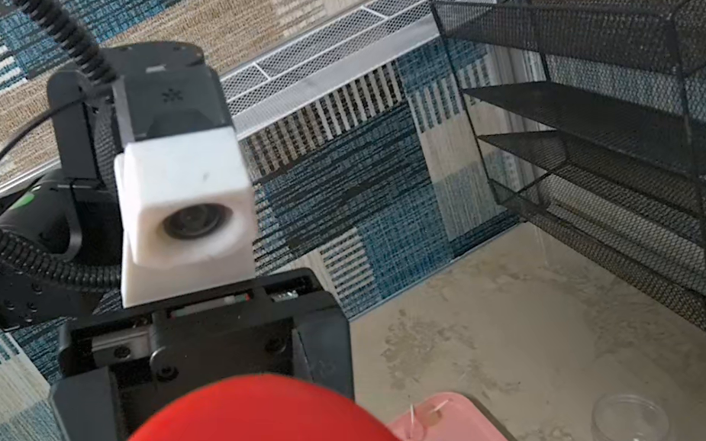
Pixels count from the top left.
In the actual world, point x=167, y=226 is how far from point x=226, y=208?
0.018 m

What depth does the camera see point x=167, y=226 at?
0.145 m

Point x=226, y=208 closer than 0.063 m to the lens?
no

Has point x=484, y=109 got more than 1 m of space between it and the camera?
no

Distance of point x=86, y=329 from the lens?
0.181 m

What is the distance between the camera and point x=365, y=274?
0.886 m

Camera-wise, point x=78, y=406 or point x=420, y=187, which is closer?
point x=78, y=406

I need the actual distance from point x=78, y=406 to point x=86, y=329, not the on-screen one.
0.029 m

